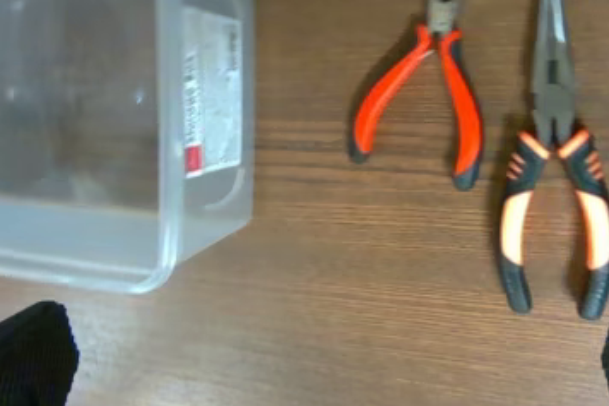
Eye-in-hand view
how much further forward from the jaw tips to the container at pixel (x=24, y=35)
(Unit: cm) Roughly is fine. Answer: About 32 cm.
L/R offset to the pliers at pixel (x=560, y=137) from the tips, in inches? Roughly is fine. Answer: It comes to 4 in to the right.
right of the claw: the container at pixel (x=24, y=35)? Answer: no
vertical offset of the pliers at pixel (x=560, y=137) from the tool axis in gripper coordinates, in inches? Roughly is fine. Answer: Shift 2 in down.
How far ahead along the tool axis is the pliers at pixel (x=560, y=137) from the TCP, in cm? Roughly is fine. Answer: Something like 17 cm.
